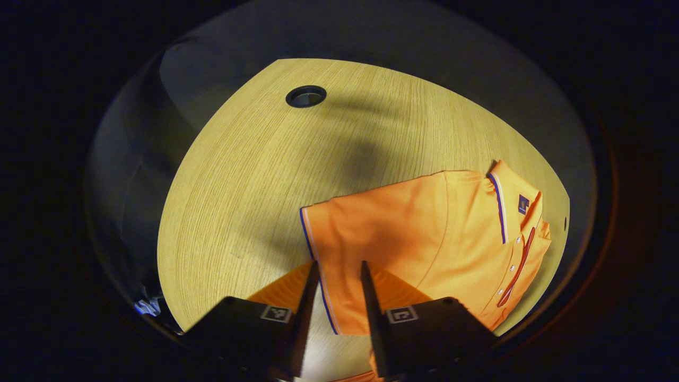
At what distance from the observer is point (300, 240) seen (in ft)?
0.504

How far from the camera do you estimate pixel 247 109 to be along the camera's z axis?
0.193 m

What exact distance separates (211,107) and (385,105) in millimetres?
380

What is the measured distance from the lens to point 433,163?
6.62 inches

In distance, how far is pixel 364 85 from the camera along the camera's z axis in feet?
0.652

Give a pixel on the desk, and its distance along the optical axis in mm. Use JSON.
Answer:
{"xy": [254, 175], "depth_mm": 166}

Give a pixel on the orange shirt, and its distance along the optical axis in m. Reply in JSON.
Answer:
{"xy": [424, 239], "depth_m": 0.149}

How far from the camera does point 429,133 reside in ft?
0.578

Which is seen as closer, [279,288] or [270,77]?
[279,288]

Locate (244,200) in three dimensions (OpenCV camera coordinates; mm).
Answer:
(-103, 7, 160)

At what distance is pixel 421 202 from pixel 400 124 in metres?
0.107

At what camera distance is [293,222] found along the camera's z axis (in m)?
0.156

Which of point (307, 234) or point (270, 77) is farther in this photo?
point (270, 77)

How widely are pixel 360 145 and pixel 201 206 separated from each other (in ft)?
0.684

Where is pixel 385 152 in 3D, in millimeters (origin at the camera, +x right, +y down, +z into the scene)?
(48, -52, 173)

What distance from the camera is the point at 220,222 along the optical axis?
154 mm

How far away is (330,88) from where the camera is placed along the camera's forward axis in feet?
0.649

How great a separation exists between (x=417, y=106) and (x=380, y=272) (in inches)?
9.12

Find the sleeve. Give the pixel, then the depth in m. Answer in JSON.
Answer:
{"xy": [323, 249], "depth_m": 0.151}

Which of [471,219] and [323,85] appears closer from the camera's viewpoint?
[471,219]
